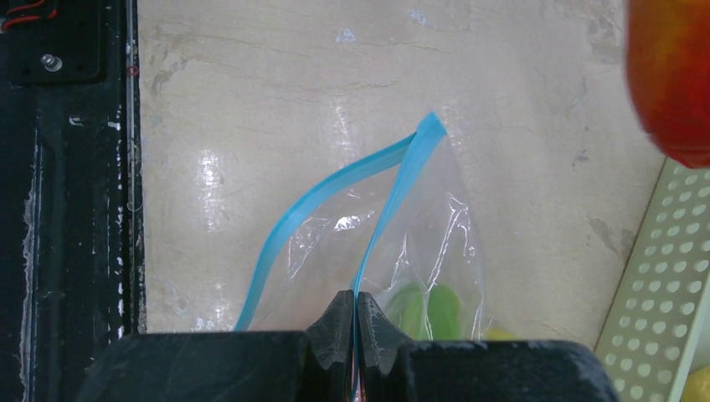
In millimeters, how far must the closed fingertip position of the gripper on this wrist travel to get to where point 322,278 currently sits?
144

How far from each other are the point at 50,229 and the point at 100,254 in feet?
0.14

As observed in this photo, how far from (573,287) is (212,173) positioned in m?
0.31

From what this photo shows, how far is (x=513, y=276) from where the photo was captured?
0.29m

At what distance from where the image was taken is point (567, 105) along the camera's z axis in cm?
32.2

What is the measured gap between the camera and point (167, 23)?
317 millimetres

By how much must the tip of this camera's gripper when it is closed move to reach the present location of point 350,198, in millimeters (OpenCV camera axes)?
(-7, -42, 151)

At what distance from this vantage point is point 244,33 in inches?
12.56

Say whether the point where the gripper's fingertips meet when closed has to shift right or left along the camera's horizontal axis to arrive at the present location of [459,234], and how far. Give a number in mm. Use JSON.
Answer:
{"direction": "right", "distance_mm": 80}

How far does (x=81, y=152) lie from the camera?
11.34 inches

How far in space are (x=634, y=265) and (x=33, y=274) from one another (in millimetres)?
462

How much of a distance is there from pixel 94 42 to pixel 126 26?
0.098ft

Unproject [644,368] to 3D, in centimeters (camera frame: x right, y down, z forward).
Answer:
(18.3, 10.5, 23.2)

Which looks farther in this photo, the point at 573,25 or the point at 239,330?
the point at 573,25

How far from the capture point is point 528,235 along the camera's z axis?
299 millimetres

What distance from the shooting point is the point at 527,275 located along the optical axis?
0.29m

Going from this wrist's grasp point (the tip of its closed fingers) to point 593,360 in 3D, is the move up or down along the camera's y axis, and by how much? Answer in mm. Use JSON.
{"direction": "up", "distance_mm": 22}

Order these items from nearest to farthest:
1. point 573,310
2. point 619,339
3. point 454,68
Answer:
point 619,339
point 573,310
point 454,68

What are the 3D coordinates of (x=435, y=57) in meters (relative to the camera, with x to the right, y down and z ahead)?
(0.067, -0.133, 0.324)

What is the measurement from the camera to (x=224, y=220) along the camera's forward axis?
28.8 cm

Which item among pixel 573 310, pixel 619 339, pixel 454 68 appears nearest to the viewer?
pixel 619 339

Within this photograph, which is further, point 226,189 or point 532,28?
point 532,28

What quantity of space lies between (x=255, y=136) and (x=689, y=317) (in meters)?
0.33

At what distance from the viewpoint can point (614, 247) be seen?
300 mm

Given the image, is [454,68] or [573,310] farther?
[454,68]

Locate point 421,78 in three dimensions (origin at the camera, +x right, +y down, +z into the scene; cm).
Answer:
(5.3, -11.2, 31.9)

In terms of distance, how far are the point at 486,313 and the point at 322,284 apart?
0.13 meters
